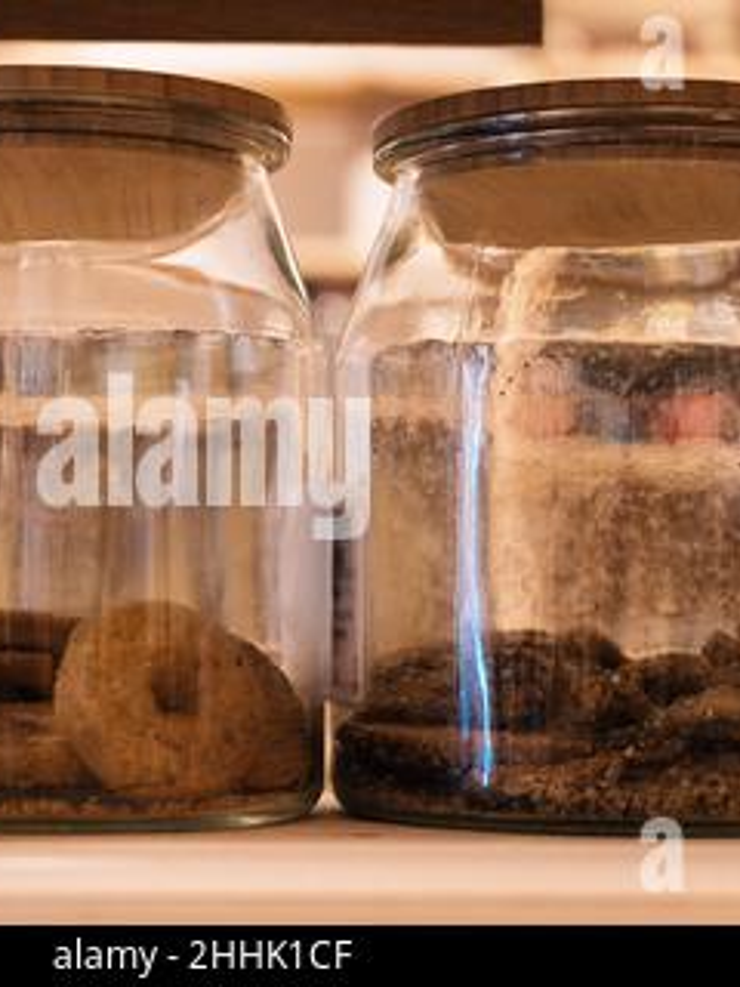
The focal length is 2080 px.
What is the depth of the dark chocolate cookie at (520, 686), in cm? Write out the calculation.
Edges: (357, 710), (646, 702)
Actual size ≈ 9.6 cm
Apparent size = √((646 − 357)² + (710 − 702)²) = 289 px
Distance = focal length × actual size ÷ apparent size = 2080 × 9.6 ÷ 289 = 69.1 cm
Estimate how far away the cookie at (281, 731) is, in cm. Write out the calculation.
Edges: (269, 657), (255, 793)
Actual size ≈ 4.6 cm
Apparent size = √((269 − 255)² + (793 − 657)²) = 137 px
Distance = focal length × actual size ÷ apparent size = 2080 × 4.6 ÷ 137 = 69.8 cm
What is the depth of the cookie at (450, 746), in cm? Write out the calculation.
Edges: (335, 733), (593, 757)
Actual size ≈ 8.6 cm
Apparent size = √((593 − 335)² + (757 − 733)²) = 259 px
Distance = focal length × actual size ÷ apparent size = 2080 × 8.6 ÷ 259 = 69.1 cm
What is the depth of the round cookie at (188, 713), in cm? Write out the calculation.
Edges: (52, 703), (290, 703)
Actual size ≈ 7.6 cm
Apparent size = 290 − 52 = 238 px
Distance = focal length × actual size ÷ apparent size = 2080 × 7.6 ÷ 238 = 66.4 cm
